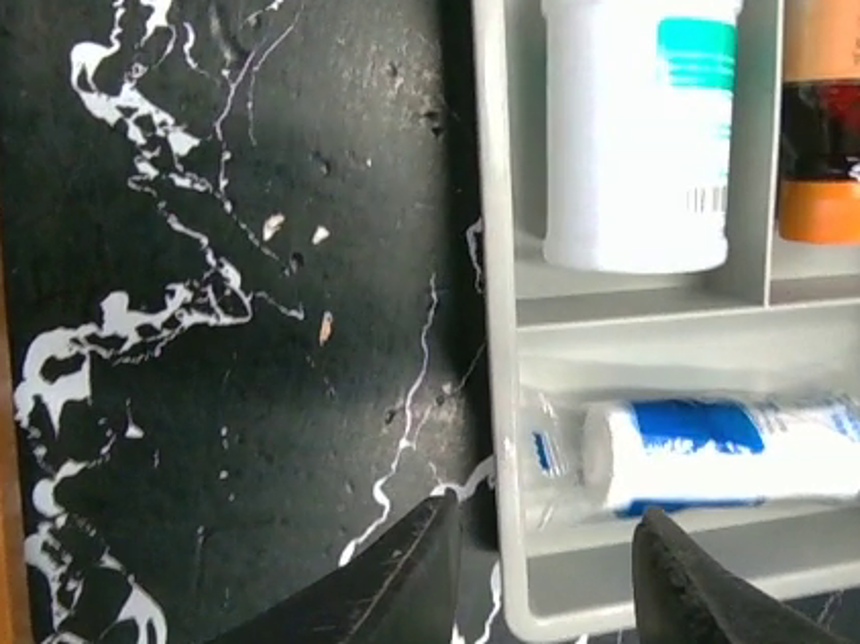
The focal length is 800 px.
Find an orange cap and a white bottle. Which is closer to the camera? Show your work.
Orange cap: pixel (832, 212), depth ≈ 20.2 cm
White bottle: pixel (640, 3), depth ≈ 16.8 cm
Comparison: 16.8 < 20.2
Closer: white bottle
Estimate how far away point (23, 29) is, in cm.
17.5
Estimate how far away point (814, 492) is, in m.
0.23
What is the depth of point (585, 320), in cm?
20.9
